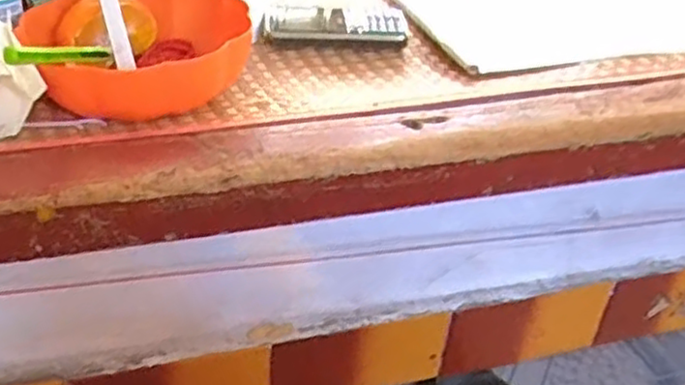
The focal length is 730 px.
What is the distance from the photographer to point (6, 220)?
40.4 cm

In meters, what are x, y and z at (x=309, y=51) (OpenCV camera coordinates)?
(-0.029, -0.119, 0.627)

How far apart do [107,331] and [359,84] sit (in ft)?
0.880

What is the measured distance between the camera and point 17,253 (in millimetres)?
415

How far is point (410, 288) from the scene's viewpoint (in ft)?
1.899

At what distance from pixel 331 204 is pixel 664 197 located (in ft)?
0.932

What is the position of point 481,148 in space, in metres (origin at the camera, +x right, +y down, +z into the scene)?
(0.089, -0.028, 0.496)

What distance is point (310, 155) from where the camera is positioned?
468 mm

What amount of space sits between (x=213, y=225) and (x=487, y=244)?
0.231 m

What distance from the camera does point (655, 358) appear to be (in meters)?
1.183

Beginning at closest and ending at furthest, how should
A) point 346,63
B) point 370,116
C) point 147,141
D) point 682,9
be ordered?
point 147,141 → point 370,116 → point 346,63 → point 682,9

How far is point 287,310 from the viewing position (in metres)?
0.552

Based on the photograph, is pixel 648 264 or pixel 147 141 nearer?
pixel 147 141

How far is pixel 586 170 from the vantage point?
0.537 meters

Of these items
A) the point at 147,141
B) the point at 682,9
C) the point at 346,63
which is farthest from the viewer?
the point at 682,9

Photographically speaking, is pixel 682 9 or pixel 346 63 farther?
pixel 682 9

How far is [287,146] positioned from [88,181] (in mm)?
127

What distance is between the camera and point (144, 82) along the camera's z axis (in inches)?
19.25

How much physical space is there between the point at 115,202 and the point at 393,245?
0.220 metres

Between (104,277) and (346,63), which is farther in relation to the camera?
(346,63)

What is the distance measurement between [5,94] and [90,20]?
106 mm

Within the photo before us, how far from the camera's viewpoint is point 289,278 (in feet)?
1.770

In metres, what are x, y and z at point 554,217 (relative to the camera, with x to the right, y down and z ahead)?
(0.160, 0.019, 0.588)
